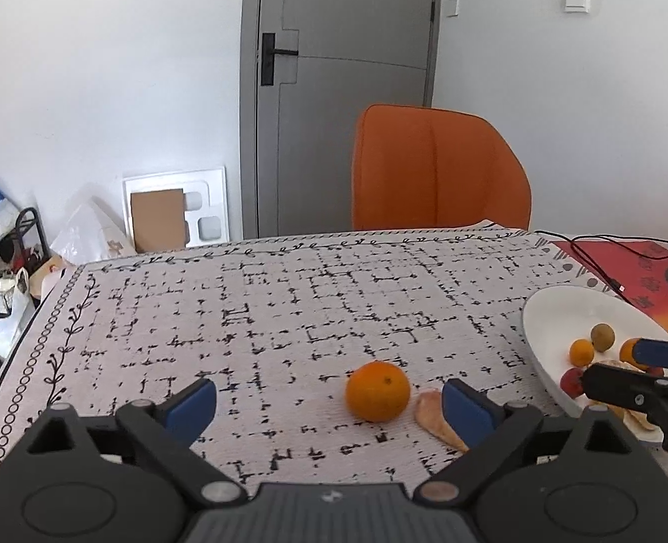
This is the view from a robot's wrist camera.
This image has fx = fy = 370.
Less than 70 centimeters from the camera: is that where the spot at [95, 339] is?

yes

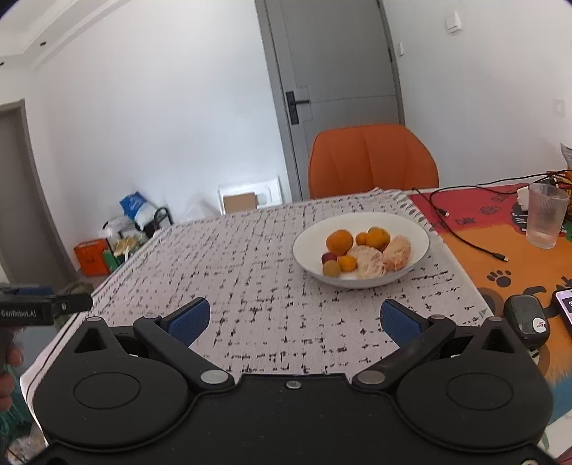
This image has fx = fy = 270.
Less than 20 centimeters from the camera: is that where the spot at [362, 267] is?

no

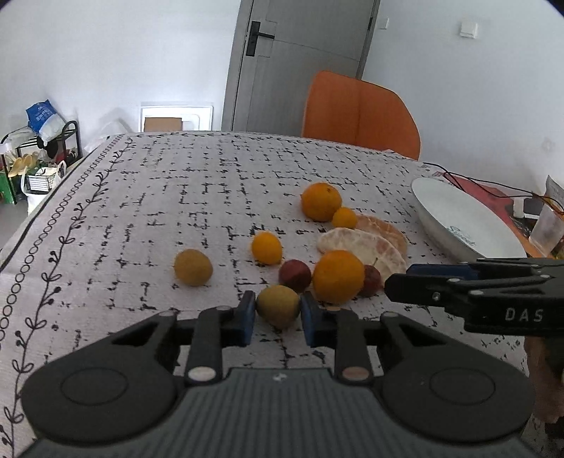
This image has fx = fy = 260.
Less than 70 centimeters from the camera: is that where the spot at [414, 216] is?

yes

